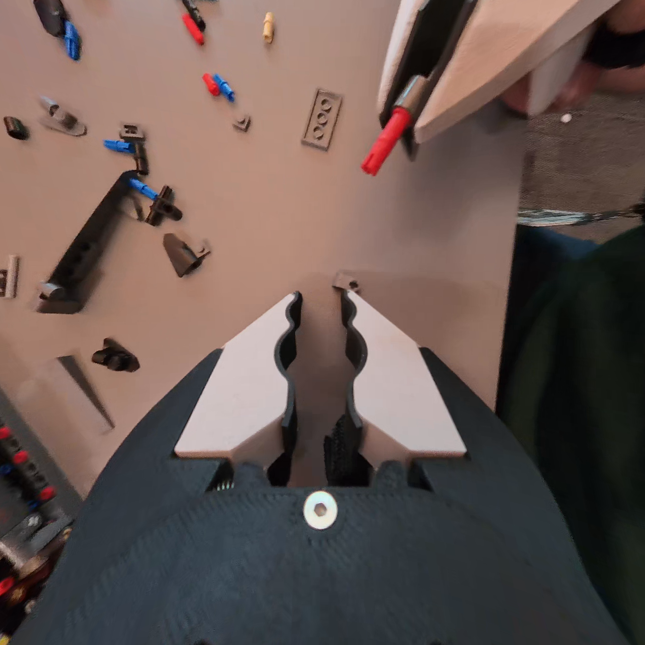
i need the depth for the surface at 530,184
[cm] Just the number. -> 89.7
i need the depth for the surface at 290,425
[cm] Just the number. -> 7.4
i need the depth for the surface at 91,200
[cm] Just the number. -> 15.4
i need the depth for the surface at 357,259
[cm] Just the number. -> 15.9
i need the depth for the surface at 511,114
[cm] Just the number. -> 16.0
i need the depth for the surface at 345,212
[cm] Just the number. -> 15.9
